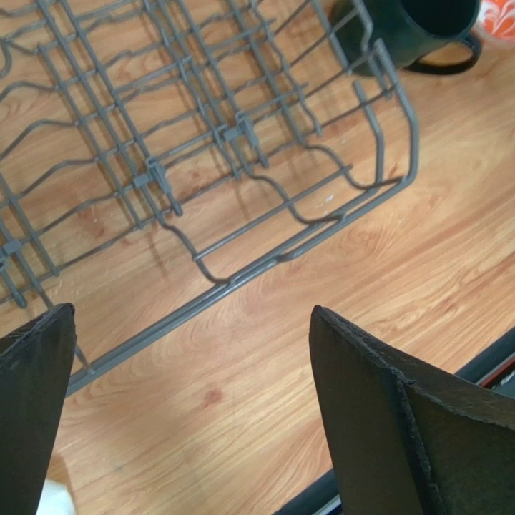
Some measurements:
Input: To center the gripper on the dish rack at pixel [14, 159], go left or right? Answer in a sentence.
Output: Relative to the gripper, the dish rack at pixel [14, 159] is on the left.
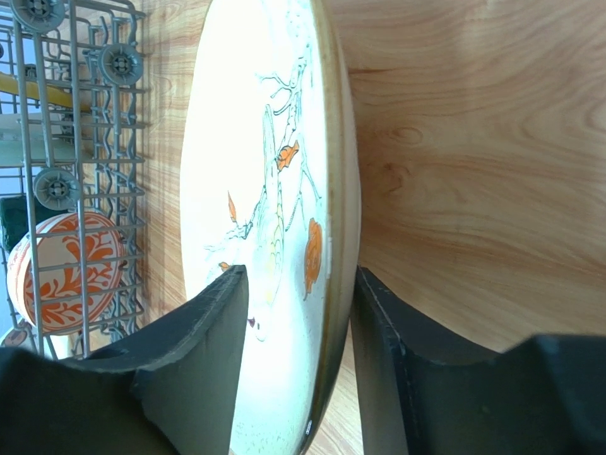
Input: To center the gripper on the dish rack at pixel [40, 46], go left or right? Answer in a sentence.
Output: Relative to the gripper, the dish rack at pixel [40, 46] is on the left.
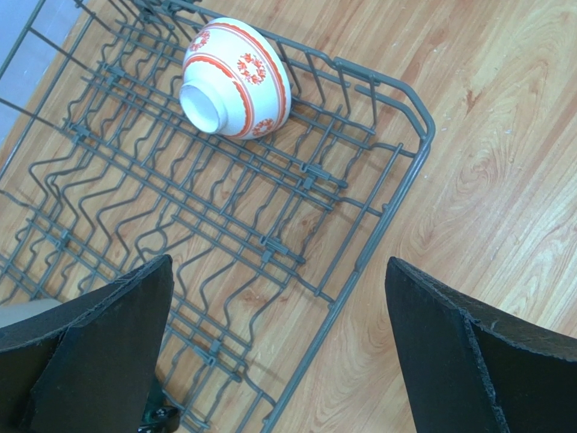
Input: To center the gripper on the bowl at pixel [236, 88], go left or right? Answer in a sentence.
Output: Relative to the gripper, the bowl at pixel [236, 88] is on the left.
